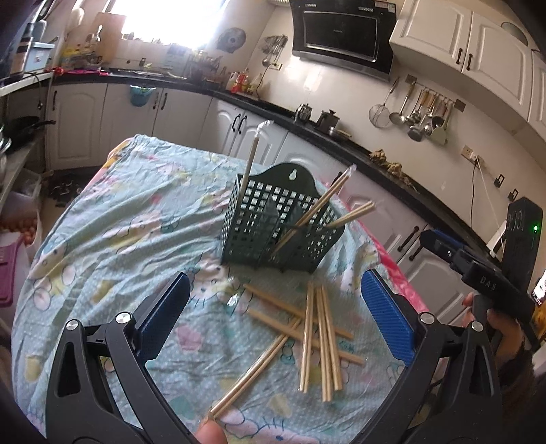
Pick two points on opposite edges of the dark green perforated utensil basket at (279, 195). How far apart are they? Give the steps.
Physical size ≈ 17.5 cm
Opposite edges: (278, 268), (291, 163)
Size in pixels = √((291 − 278)² + (268 − 163)²) = 106 px
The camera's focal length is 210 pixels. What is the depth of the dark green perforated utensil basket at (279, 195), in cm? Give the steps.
Depth = focal length × physical size / size in pixels = 210 × 17.5 / 106 = 34.7 cm
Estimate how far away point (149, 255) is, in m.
0.264
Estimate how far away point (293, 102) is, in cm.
157.0
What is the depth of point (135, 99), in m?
0.952
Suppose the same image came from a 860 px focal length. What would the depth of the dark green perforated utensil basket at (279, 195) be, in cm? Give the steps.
Depth = focal length × physical size / size in pixels = 860 × 17.5 / 106 = 142.0 cm
